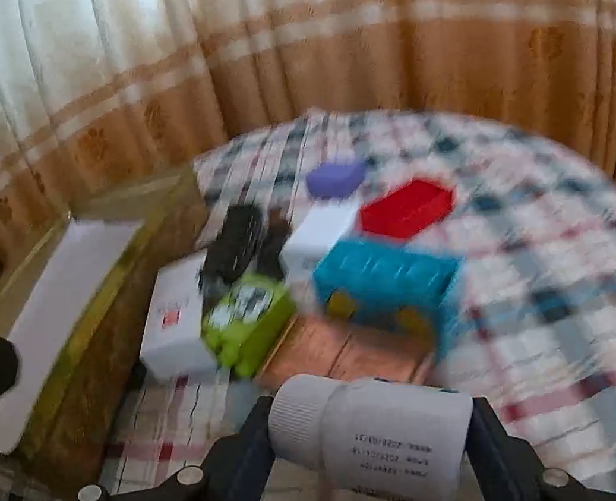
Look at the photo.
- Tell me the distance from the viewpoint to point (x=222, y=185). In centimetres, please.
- 38.9 cm.
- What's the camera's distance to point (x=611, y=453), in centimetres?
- 8.4 cm.
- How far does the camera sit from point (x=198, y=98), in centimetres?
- 62.1 cm.
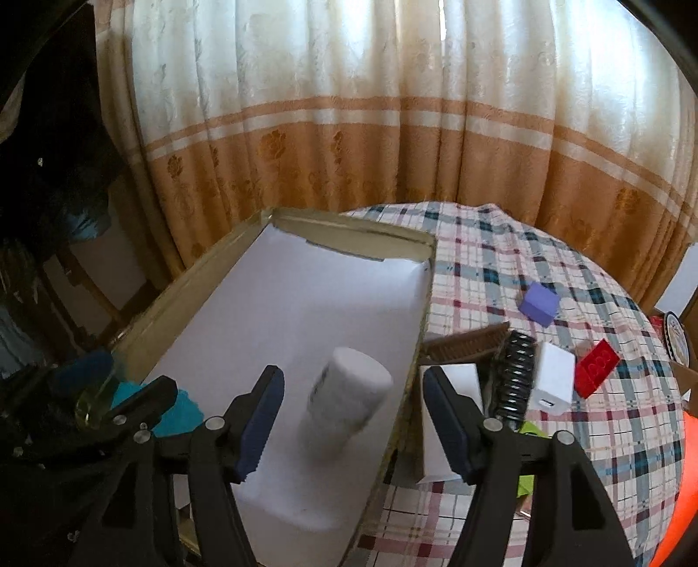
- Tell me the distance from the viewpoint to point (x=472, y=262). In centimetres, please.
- 29.1 cm.
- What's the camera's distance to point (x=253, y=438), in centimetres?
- 7.3 cm.
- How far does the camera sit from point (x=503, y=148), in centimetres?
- 40.6 cm.
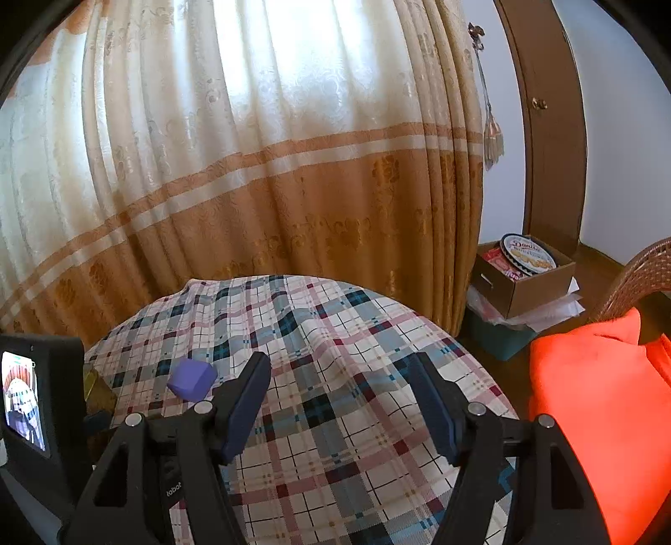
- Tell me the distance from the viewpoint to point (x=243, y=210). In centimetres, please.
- 45.4 cm.
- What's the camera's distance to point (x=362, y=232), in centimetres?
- 65.2 cm.
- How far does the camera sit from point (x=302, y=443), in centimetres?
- 15.5 cm.
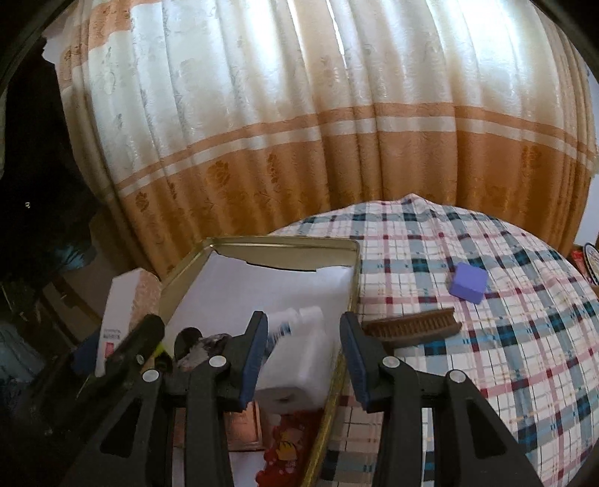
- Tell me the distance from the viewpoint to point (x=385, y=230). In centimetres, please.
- 30.9 cm.
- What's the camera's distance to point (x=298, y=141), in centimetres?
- 51.3 cm.
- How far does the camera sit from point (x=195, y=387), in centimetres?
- 6.1 cm.
